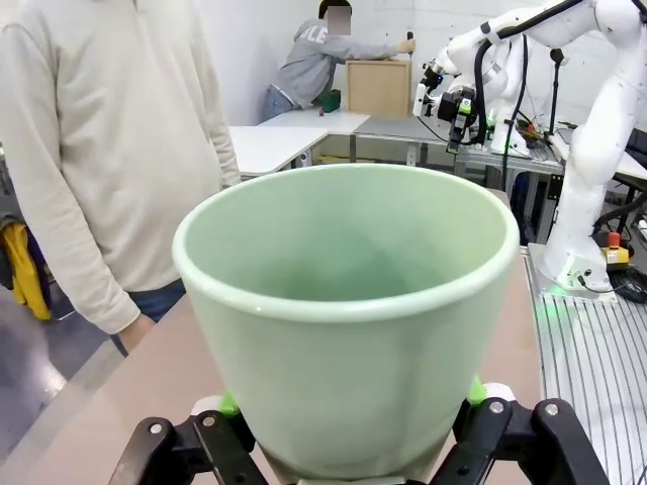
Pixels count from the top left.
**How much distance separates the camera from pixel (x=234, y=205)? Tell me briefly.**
10.4 centimeters.

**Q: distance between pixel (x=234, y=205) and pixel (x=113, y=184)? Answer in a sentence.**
I get 51.7 centimeters.

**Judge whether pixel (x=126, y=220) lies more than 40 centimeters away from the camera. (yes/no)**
Yes.

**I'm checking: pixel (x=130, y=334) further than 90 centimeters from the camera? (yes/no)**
No.

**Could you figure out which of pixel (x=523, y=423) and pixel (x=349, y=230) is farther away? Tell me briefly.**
Probably pixel (x=349, y=230).

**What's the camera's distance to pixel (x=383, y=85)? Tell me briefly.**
Depth: 194.0 centimeters.

